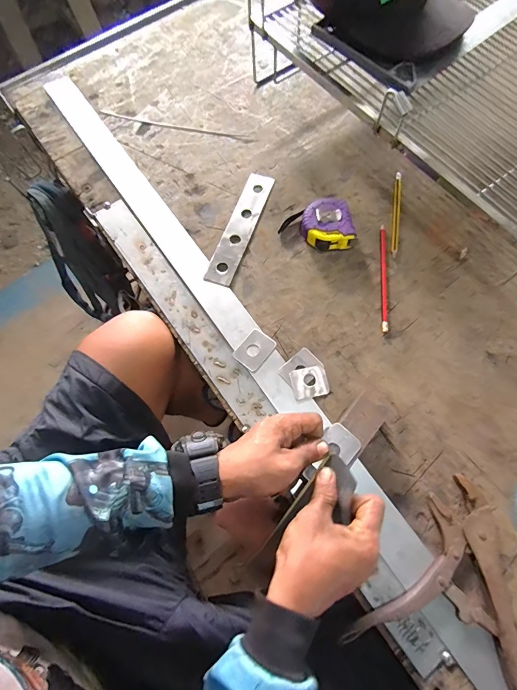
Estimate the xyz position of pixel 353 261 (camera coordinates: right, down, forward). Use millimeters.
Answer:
(137, -119, 501)

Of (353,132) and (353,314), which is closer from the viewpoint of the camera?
(353,314)

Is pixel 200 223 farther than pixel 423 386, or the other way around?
pixel 200 223

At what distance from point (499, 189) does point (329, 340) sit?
37.8 cm

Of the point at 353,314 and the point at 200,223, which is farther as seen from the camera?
the point at 200,223

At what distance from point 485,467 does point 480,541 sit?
0.08 meters

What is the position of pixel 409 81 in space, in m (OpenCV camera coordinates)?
(0.199, -0.347, 0.462)

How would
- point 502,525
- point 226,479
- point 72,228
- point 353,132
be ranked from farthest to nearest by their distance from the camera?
point 72,228
point 353,132
point 502,525
point 226,479

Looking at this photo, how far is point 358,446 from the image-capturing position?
377 millimetres

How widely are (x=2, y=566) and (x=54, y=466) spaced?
7.6 centimetres

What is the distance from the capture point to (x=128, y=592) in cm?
39.1

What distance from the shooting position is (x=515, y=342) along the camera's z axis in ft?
1.48

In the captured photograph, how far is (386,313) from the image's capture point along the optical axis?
1.546 ft

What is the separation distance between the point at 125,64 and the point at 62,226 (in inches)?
14.90

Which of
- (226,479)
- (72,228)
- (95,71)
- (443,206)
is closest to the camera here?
(226,479)

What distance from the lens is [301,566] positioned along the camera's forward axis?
29.0cm

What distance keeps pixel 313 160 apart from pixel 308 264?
0.644ft

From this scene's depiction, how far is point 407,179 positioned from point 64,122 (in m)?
0.59

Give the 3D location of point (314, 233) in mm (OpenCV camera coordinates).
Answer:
(78, -155, 490)

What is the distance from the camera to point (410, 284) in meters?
0.48

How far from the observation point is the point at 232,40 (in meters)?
0.67

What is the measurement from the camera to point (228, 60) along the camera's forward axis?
0.66 m

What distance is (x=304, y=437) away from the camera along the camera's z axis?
1.243ft
